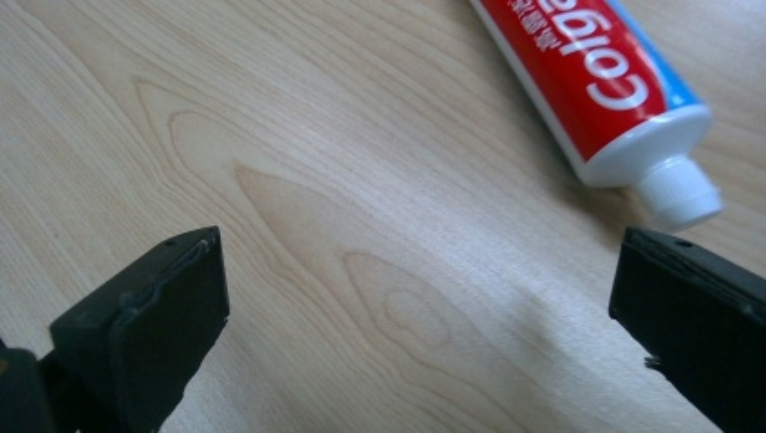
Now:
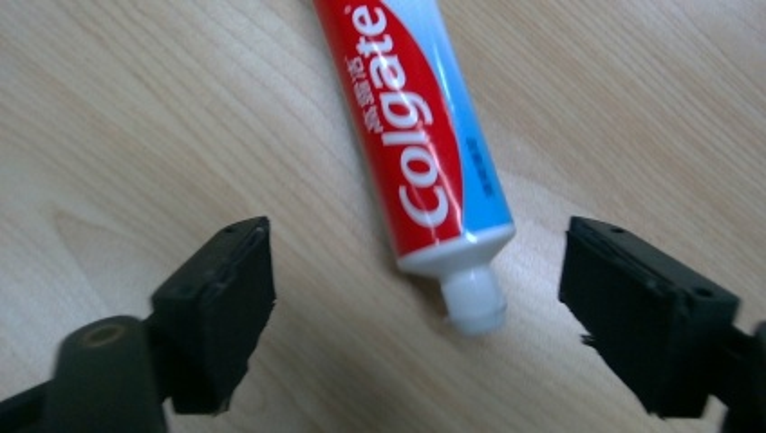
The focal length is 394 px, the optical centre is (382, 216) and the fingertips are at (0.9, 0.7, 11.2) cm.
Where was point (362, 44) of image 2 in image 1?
out of view
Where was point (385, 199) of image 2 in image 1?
[558, 115]
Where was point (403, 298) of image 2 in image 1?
[579, 225]
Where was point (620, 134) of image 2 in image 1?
out of view
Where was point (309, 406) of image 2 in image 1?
[498, 339]
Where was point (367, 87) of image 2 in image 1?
[537, 15]
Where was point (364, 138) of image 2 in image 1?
[531, 64]
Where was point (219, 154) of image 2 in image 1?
[382, 110]
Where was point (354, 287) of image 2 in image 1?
[527, 217]
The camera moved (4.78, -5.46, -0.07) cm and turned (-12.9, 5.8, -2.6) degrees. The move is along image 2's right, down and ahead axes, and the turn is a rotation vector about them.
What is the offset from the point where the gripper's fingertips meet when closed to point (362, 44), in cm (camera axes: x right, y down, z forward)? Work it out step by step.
Same point in image 1: out of view, so can't triangulate
Estimated depth ≈ 11.9 cm
Right of the camera = (x − centre x) × depth ÷ focal length = (362 − 382) × 11.9 ÷ 394 = -0.6 cm
Down from the camera = (y − centre y) × depth ÷ focal length = (44 − 216) × 11.9 ÷ 394 = -5.2 cm
From the fingertips = (right, down, depth) − fingertips = (-0.6, -5.2, 11.9) − (0.9, 0.7, 11.2) = (-1.5, -5.9, 0.7) cm
Between the fingers? no
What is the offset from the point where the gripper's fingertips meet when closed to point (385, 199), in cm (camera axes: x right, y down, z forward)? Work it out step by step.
Same point in image 1: (558, 115)
Lens distortion: small
With the camera's turn undone = (558, 115) rotated by (12.9, -5.8, 2.6) degrees = (531, 27)
Disparity in y = 27 − 199 = -172 px
Pixels from centre = 27 − 216 = -189 px
Depth = (focal length × move down − pixels from centre × move ahead) ÷ disparity = (394 × (-5.46) − (-189) × (-0.07)) ÷ (-172) = (-2151.24 − 13.23) ÷ (-172) = -2164.47 ÷ (-172) = 12.6 cm
Right of the camera = (x − centre x) × depth ÷ focal length = (385 − 382) × 12.6 ÷ 394 = 0.1 cm
Down from the camera = (y − centre y) × depth ÷ focal length = (199 − 216) × 12.6 ÷ 394 = -0.5 cm
From the fingertips = (right, down, depth) − fingertips = (0.1, -0.5, 12.6) − (0.9, 0.7, 11.2) = (-0.8, -1.2, 1.4) cm
Between the fingers? no
